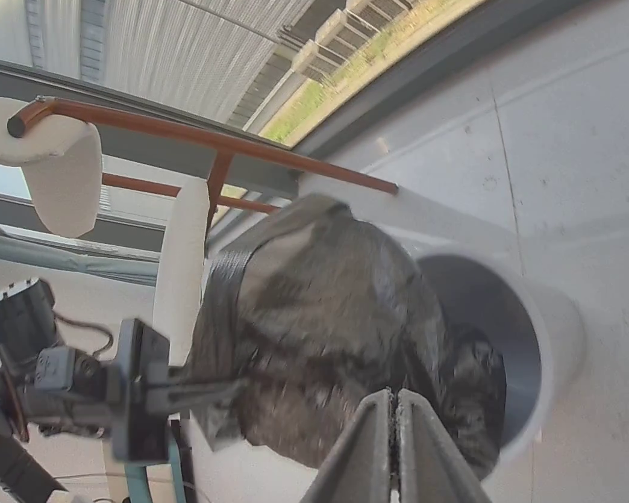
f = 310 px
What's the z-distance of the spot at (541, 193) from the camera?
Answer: approx. 39.9 cm
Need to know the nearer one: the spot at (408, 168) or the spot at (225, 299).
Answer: the spot at (225, 299)
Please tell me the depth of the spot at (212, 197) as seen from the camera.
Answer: approx. 56.1 cm
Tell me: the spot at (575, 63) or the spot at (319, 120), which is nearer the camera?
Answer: the spot at (575, 63)
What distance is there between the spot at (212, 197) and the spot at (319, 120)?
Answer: approx. 54.4 cm
